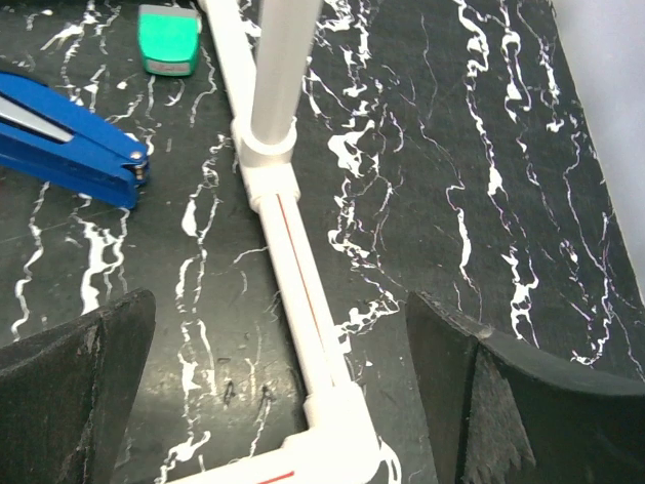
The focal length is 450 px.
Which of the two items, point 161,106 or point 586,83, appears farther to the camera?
point 586,83

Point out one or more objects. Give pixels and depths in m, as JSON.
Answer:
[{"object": "pipe", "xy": [285, 242], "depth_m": 0.269}]

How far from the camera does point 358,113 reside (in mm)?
363

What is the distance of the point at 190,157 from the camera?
309mm

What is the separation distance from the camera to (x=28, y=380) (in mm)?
77

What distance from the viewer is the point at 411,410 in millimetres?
272

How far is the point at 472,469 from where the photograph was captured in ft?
0.311

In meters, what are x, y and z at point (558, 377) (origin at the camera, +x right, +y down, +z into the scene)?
(0.039, 0.022, 0.074)

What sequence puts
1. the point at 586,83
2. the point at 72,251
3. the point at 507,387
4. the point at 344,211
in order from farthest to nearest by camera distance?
the point at 586,83, the point at 344,211, the point at 72,251, the point at 507,387

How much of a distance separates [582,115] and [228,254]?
14.30 inches

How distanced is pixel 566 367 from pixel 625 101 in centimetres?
45.4

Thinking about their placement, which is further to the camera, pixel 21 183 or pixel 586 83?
pixel 586 83

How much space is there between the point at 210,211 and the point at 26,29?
0.204 m

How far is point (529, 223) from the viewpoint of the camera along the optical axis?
358 mm

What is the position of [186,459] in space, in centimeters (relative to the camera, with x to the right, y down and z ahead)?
(-7.3, 11.6, 23.1)

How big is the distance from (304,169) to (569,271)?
0.218 metres

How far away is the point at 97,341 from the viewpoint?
10.4 cm

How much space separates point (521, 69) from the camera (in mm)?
437
